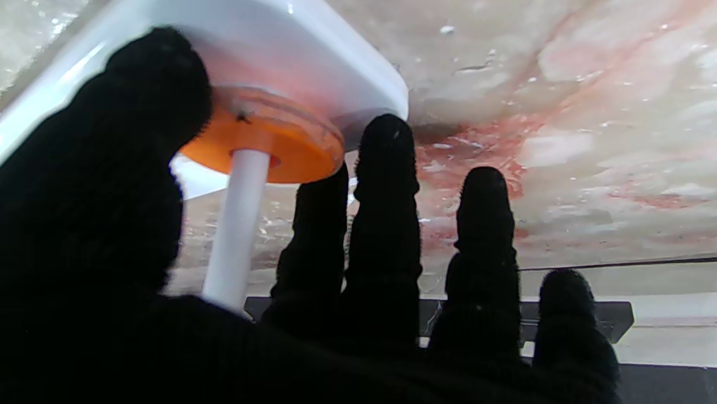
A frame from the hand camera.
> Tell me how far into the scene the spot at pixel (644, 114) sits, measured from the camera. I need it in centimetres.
It's roughly 14 centimetres from the lens.
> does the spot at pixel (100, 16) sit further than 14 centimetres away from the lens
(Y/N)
N
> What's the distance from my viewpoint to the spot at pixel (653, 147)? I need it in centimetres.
It's 17 centimetres away.
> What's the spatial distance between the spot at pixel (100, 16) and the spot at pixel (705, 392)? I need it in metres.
Best guess: 0.51 metres.
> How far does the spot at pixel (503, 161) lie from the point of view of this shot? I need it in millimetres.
Close to 182 millimetres.
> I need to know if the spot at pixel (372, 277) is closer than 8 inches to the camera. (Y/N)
Y
